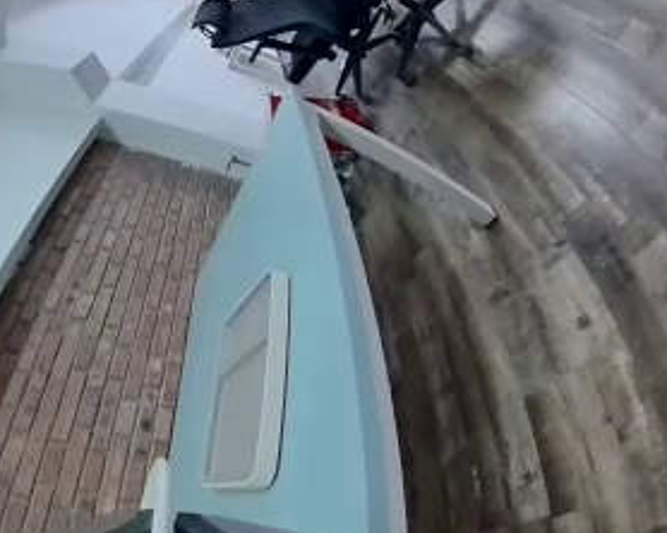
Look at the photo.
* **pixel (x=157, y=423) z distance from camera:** 36.9 in.
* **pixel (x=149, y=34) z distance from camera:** 115.3 in.
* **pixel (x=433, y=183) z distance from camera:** 46.6 in.
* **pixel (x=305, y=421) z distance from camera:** 15.7 in.
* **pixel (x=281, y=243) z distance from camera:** 26.2 in.
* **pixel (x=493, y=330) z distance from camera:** 45.8 in.
